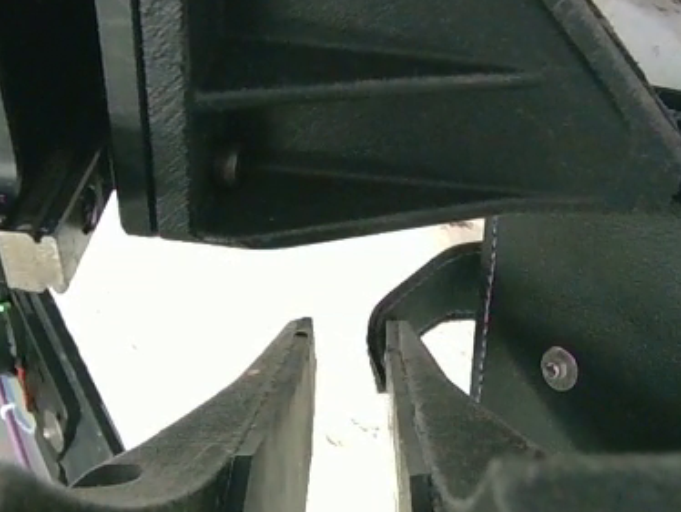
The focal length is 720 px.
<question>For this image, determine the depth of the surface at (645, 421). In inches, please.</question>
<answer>About 5.2 in.</answer>
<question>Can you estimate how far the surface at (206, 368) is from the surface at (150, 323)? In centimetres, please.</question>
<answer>About 5.3 cm.</answer>
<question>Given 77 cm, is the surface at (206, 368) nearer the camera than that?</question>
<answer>Yep.</answer>
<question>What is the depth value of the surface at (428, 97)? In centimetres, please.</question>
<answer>About 10.1 cm.</answer>
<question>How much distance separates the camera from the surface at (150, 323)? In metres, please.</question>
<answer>About 0.355 m.</answer>
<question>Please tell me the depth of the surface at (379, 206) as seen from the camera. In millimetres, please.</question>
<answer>About 107 mm.</answer>
